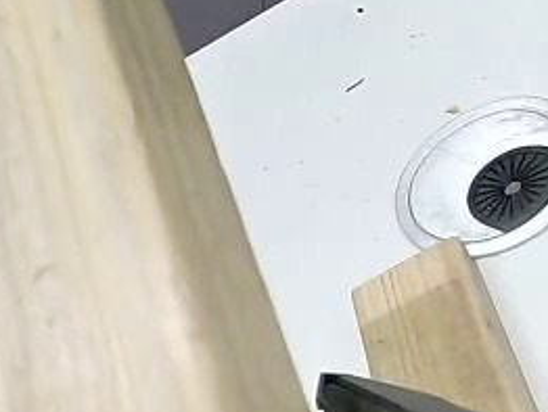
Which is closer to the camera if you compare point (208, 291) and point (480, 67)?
point (208, 291)
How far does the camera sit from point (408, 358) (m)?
0.212
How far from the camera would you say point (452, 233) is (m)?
0.247
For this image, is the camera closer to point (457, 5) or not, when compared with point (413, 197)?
No.
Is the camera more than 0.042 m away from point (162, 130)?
Yes.
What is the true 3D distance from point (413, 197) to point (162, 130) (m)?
0.195
